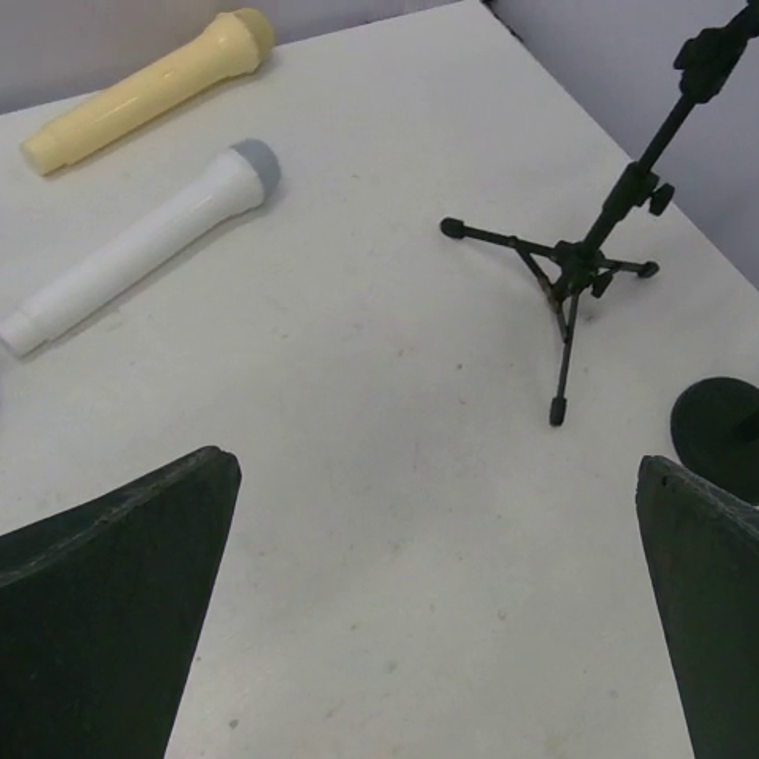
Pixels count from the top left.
When handing tools across in bottom-to-top image order, which of the white microphone located at (234, 185) or the tripod located at (709, 54) passes over last? Answer: The tripod.
To bring the tripod located at (709, 54) and the gripper together by moving only the tripod located at (709, 54), which way should it go in the camera view: left or right? Answer: Left.
An arm moving in from the image's left side grabs the first object it reaches horizontally. Which is it, the tripod located at (709, 54) or the white microphone located at (234, 185)? Answer: The white microphone.
To drop the white microphone located at (234, 185) out of the shot soonest, which way should the camera pan, left or right? Answer: Right.
If the image is read out row by row starting from the top, is the tripod located at (709, 54) reached before the white microphone located at (234, 185)? Answer: Yes.
